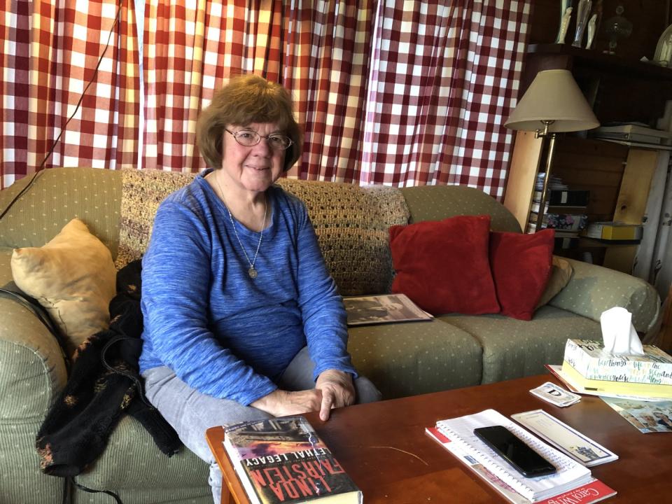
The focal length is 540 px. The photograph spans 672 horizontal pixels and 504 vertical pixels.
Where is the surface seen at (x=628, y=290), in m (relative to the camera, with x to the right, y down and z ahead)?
(1.13, 0.15, 2.08)

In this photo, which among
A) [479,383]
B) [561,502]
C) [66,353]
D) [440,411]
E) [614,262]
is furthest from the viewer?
[614,262]

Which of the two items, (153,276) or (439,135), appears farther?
(439,135)

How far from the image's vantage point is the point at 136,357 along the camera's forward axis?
1.34 m

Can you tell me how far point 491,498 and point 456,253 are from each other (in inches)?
51.8

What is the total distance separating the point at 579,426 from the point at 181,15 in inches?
77.5

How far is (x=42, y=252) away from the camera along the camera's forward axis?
1329mm

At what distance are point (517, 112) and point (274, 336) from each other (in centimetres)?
171

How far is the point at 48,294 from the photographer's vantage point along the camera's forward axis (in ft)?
4.35

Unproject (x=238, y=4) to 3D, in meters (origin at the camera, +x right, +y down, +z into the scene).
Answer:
(-0.40, -1.01, 2.20)

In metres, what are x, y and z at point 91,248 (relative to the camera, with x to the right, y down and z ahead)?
(-0.69, -0.01, 1.53)

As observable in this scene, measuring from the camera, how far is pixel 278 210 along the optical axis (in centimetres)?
145

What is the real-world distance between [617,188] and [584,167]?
403 millimetres

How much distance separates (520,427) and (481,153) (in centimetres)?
211

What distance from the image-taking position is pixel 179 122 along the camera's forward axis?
7.19 ft

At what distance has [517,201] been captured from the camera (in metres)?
3.01

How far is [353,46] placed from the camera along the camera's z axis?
250cm

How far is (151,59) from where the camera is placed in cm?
212

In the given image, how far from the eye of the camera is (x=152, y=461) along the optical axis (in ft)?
4.05

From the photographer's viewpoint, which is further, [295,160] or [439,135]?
[439,135]

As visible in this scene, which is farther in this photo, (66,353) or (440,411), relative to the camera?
(66,353)

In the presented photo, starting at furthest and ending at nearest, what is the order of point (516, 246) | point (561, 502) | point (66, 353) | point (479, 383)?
point (516, 246), point (479, 383), point (66, 353), point (561, 502)

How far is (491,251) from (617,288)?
49cm
